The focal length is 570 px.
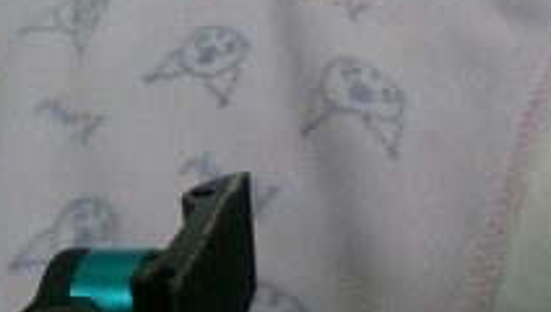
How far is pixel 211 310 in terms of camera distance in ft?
0.257

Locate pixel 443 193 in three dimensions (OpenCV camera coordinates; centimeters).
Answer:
(3.8, 0.8, 12.3)

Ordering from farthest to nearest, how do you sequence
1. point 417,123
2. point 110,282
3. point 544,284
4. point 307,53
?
point 307,53 → point 417,123 → point 544,284 → point 110,282

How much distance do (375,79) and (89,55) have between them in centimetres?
8.9

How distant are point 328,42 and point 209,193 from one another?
7.7 cm

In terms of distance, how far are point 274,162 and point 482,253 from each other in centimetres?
5.5

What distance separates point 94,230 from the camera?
5.75 inches

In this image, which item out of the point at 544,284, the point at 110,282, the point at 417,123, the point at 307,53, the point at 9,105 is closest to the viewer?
the point at 110,282

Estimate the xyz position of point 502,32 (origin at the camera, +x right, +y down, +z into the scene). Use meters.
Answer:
(0.059, -0.032, 0.142)

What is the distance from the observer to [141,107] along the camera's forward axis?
0.164 meters

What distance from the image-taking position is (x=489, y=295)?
0.108 m

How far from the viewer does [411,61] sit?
0.145 meters

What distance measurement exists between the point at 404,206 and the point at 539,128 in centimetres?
3.7

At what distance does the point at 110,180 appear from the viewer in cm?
15.3

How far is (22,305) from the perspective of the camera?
0.453 ft

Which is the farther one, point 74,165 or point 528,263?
point 74,165

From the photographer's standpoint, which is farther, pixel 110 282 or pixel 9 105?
pixel 9 105

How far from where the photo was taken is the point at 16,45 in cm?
19.4

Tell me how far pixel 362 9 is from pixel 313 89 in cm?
3.0

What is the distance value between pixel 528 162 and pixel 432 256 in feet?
0.102

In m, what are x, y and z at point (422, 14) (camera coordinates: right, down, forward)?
(0.040, -0.039, 0.153)

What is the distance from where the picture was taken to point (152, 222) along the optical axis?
0.142 metres

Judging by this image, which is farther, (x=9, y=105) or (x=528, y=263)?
(x=9, y=105)
